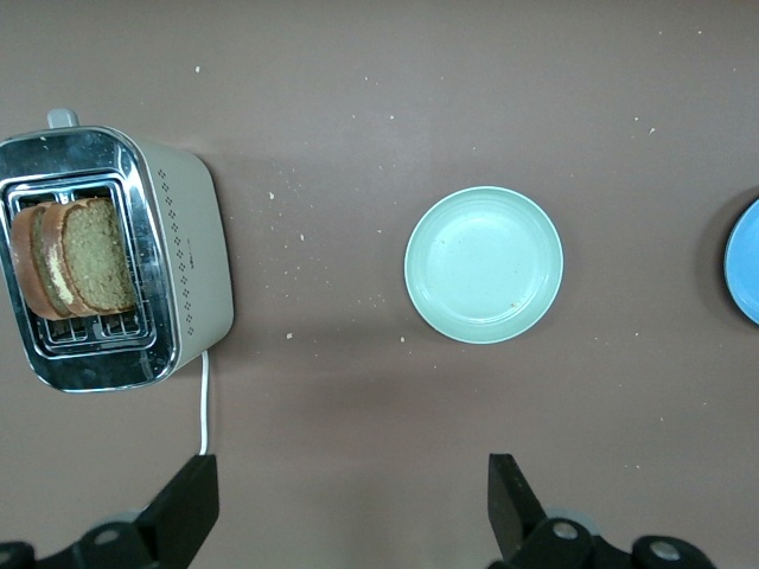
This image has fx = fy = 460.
(1) how far do I still have to push forward to be even with the toaster at x=185, y=260
(Unit: millimeters)
Solution: 308 millimetres.
(2) Is the toaster at x=185, y=260 to the gripper's left or to its right?
Solution: Left.
(3) For pointing straight at the toaster at x=185, y=260, is the needed shift up or down in the camera frame?
Solution: Up.
